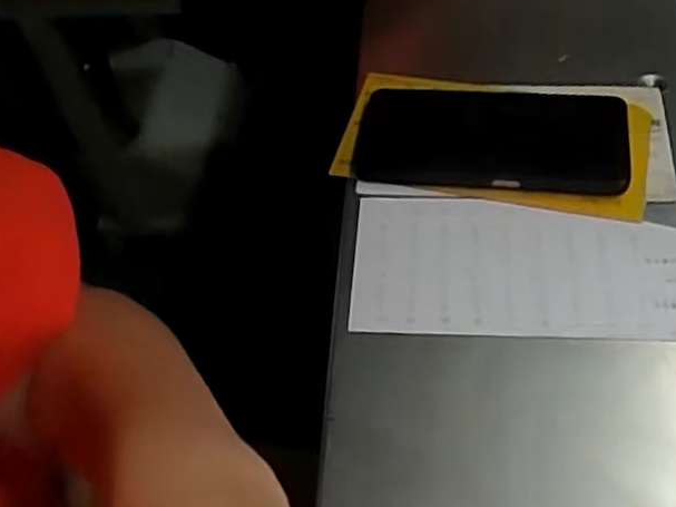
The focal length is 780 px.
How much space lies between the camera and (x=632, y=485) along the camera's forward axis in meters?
0.363

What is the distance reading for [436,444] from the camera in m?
0.385

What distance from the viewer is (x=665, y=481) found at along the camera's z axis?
0.364 m

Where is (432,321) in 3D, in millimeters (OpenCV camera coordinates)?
(53, 38, 434)

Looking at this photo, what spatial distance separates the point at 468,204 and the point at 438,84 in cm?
10.3

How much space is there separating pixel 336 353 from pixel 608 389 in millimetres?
144

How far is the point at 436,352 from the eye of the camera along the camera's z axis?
423 millimetres

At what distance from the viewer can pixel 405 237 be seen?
47.2 centimetres

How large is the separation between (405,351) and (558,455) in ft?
0.315

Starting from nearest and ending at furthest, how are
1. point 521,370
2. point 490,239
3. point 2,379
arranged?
point 2,379, point 521,370, point 490,239

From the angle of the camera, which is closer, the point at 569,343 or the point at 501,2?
the point at 569,343

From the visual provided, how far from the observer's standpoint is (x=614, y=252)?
0.450 meters

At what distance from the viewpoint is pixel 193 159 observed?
1.423 metres

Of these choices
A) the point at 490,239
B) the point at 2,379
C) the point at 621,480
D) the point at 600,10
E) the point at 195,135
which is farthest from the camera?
the point at 195,135

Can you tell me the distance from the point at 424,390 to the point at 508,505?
2.76 inches

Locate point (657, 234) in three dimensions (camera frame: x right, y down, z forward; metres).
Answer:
(0.187, -0.011, 0.451)

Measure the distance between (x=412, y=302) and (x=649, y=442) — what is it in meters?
0.142

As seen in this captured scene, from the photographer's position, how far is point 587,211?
0.468 metres

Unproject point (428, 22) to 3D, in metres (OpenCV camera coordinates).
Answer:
(0.148, -0.377, 1.258)

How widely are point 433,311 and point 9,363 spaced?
0.224 meters

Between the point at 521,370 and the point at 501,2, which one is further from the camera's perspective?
the point at 501,2

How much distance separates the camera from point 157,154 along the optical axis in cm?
142.6

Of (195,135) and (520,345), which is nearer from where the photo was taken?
(520,345)
